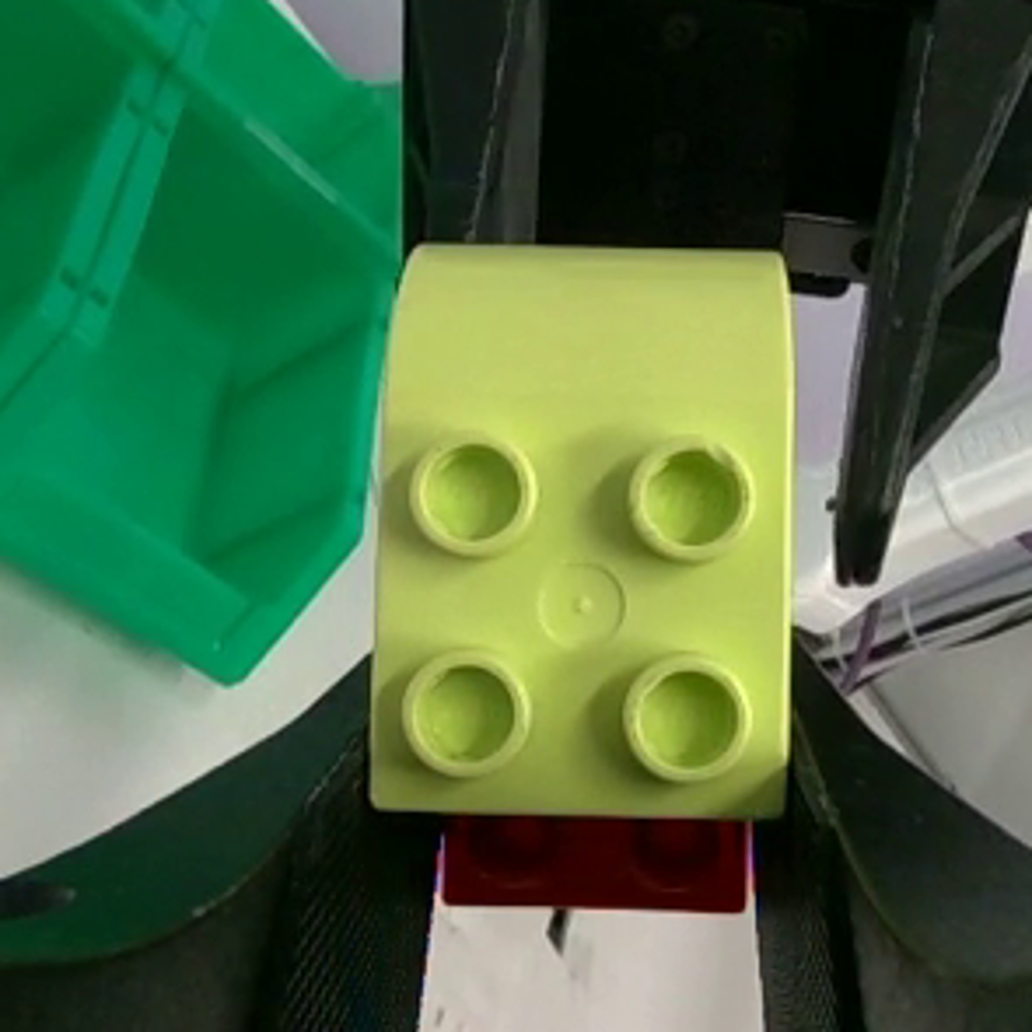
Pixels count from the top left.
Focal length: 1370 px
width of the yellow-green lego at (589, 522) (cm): 3.1
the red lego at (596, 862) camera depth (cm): 11.4
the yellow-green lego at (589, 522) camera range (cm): 10.2
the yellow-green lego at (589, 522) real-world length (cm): 4.4
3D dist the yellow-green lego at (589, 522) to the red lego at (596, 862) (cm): 3.1
